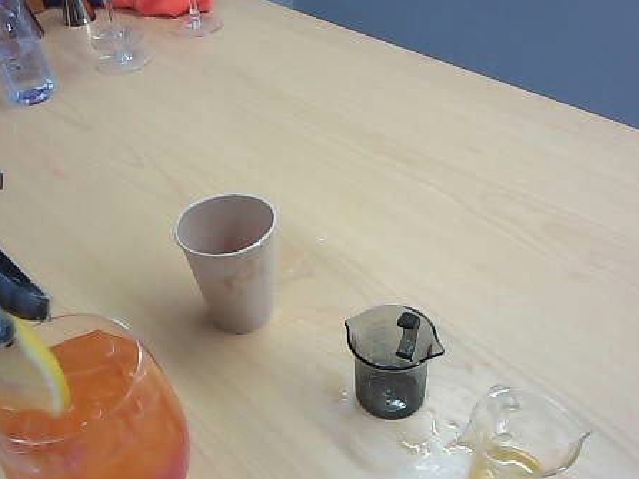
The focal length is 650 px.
[request] How does the lemon slice compare with the paper cup in distance from the camera? Pick closer or farther.
A: closer
B: farther
[reply] A
[request] Is the paper cup to the right of the lemon slice or to the left of it, in the image?
A: left
B: right
[reply] B
[request] Which vertical direction in the frame gets the paper cup over to the lemon slice?
A: down
B: up
[reply] A
[request] Is the paper cup too wide for a parallel gripper with a 47 millimetres stroke?
A: Yes
B: No
[reply] A
